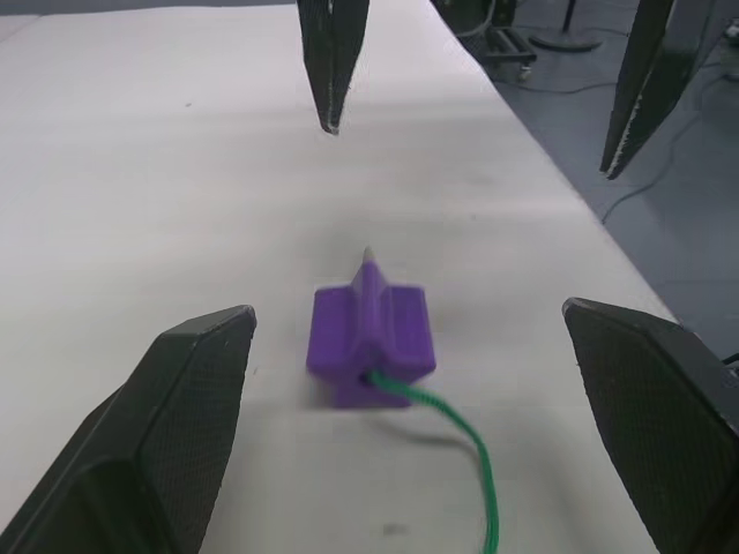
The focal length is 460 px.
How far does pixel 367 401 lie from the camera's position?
0.410 ft

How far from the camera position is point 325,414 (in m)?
0.125

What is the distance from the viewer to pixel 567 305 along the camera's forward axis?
0.099m

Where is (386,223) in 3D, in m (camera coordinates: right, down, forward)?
(0.007, -0.022, 0.190)

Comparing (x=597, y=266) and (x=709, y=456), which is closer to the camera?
(x=709, y=456)

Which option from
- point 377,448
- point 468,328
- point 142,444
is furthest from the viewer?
point 468,328

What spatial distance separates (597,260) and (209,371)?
0.492ft

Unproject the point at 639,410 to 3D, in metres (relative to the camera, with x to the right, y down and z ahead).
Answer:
(0.043, 0.022, 0.072)

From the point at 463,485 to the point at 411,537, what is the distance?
1.7cm

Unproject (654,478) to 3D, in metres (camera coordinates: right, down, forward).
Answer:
(0.044, 0.031, 0.069)

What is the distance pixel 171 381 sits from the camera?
6.4 centimetres

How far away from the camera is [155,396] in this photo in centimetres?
6.2

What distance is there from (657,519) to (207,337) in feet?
0.250

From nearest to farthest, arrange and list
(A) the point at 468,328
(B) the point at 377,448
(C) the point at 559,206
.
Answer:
(B) the point at 377,448, (A) the point at 468,328, (C) the point at 559,206

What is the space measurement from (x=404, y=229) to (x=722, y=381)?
0.133 m

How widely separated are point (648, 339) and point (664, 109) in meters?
0.054

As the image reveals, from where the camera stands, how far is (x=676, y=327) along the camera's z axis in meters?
0.075

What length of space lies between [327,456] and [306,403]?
0.017 metres

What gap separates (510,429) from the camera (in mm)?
119

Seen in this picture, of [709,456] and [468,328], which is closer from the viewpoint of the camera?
[709,456]

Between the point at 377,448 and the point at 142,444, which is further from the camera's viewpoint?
the point at 377,448

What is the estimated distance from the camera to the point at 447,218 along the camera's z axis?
0.629ft

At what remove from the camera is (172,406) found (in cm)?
6.2
